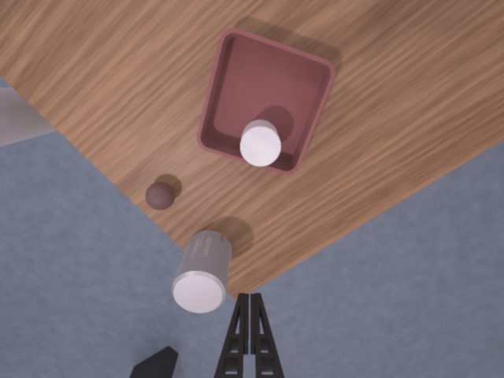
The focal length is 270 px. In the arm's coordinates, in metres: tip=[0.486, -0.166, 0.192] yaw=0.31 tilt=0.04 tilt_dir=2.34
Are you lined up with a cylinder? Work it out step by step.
Cylinder: at (260, 143)
Where the gripper would land: (254, 155)
Offset right in the picture ≈ 0.008 m
Offset up in the picture ≈ 0.015 m
Picture right, in the arm's axes = (cos(yaw), sin(yaw)) = (cos(0.31), sin(0.31)) = (0.952, 0.305)
Picture up, in the arm's axes = (-sin(yaw), cos(yaw)) = (-0.305, 0.952)
Move = offset right · picture right + offset up · picture up = 0.008 · (0.952, 0.305) + 0.015 · (-0.305, 0.952) = (0.003, 0.017) m
Goal = tip + move = (0.486, -0.166) + (0.003, 0.017) = (0.489, -0.149) m
Length of the move = √(0.003² + 0.017²) = 0.017 m
Lined up (within 0.02 m)? 0.017 < 0.02, so yes
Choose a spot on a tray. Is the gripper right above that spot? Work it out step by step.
Tray: at (263, 96)
Where the gripper would land: (254, 155)
Offset right in the picture ≈ 0.012 m
Offset up in the picture ≈ 0.068 m
Picture right, in the arm's axes = (cos(yaw), sin(yaw)) = (cos(0.31), sin(0.31)) = (0.952, 0.305)
Picture up, in the arm's axes = (-sin(yaw), cos(yaw)) = (-0.305, 0.952)
Move = offset right · picture right + offset up · picture up = 0.012 · (0.952, 0.305) + 0.068 · (-0.305, 0.952) = (-0.009, 0.068) m
Goal = tip + move = (0.486, -0.166) + (-0.009, 0.068) = (0.477, -0.098) m
Length of the move = √((-0.009)² + 0.068²) = 0.069 m
Lined up (within 0.02 m)? 0.069 ≥ 0.02, so no
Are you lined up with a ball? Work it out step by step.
Ball: at (160, 196)
Where the gripper would land: (254, 155)
Offset right in the picture ≈ -0.133 m
Offset up in the picture ≈ -0.068 m
Picture right, in the arm's axes = (cos(yaw), sin(yaw)) = (cos(0.31), sin(0.31)) = (0.952, 0.305)
Picture up, in the arm's axes = (-sin(yaw), cos(yaw)) = (-0.305, 0.952)
Move = offset right · picture right + offset up · picture up = -0.133 · (0.952, 0.305) + (-0.068) · (-0.305, 0.952) = (-0.106, -0.105) m
Goal = tip + move = (0.486, -0.166) + (-0.106, -0.105) = (0.380, -0.271) m
Length of the move = √((-0.106)² + (-0.105)²) = 0.149 m
Lined up (within 0.02 m)? 0.149 ≥ 0.02, so no
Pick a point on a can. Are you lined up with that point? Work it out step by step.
Can: at (203, 272)
Where the gripper would land: (254, 155)
Offset right in the picture ≈ -0.064 m
Offset up in the picture ≈ -0.147 m
Picture right, in the arm's axes = (cos(yaw), sin(yaw)) = (cos(0.31), sin(0.31)) = (0.952, 0.305)
Picture up, in the arm's axes = (-sin(yaw), cos(yaw)) = (-0.305, 0.952)
Move = offset right · picture right + offset up · picture up = -0.064 · (0.952, 0.305) + (-0.147) · (-0.305, 0.952) = (-0.016, -0.159) m
Goal = tip + move = (0.486, -0.166) + (-0.016, -0.159) = (0.470, -0.325) m
Length of the move = √((-0.016)² + (-0.159)²) = 0.160 m
Lined up (within 0.02 m)? 0.160 ≥ 0.02, so no
